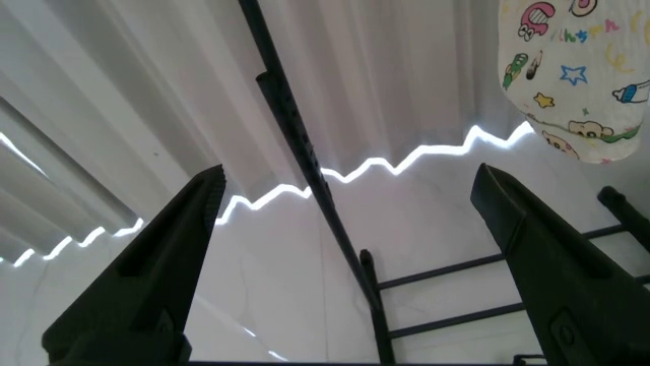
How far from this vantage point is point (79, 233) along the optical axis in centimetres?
139.0

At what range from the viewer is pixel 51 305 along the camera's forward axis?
1.265 meters

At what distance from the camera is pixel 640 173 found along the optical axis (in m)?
0.951

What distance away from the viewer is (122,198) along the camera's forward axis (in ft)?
4.093

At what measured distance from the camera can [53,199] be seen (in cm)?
125.0

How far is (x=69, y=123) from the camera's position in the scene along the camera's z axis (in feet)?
3.359

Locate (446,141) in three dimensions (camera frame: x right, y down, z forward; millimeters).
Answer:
(448, -154, 1181)

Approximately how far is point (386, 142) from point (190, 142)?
681 mm

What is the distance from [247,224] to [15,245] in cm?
103.8

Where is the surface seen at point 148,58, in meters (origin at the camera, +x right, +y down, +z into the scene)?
(-0.484, -0.354, 0.919)

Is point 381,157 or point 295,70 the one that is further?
point 381,157

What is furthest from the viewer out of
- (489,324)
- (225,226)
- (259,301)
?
(225,226)

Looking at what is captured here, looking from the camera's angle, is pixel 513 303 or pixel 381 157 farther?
pixel 381 157

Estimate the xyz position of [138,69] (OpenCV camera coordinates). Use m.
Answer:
(-0.523, -0.329, 0.937)

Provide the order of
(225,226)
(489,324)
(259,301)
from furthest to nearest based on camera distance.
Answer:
(225,226), (259,301), (489,324)

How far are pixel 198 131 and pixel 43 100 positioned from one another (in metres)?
0.442

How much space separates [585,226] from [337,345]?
758mm

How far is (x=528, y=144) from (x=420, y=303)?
0.679 m

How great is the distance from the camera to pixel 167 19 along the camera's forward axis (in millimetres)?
853

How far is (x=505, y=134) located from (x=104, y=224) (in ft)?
5.233

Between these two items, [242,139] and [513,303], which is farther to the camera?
[242,139]

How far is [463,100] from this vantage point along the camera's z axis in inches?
43.88

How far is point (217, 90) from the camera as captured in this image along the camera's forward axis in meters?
1.003
